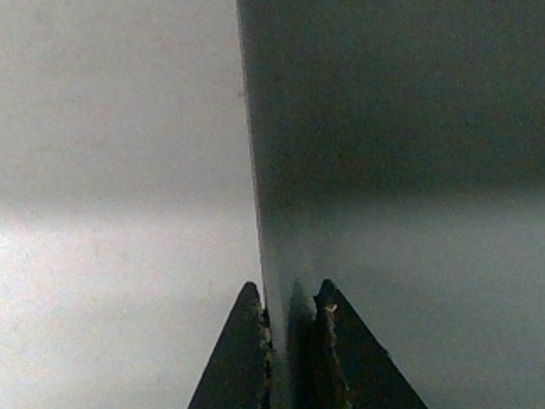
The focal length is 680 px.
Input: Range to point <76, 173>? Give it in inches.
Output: Approximately 7.4 in.
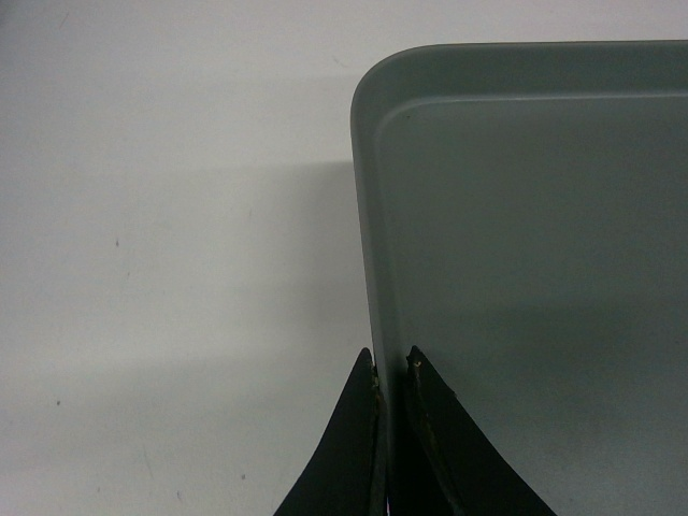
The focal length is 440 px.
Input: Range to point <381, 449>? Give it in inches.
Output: Approximately 3.1 in.
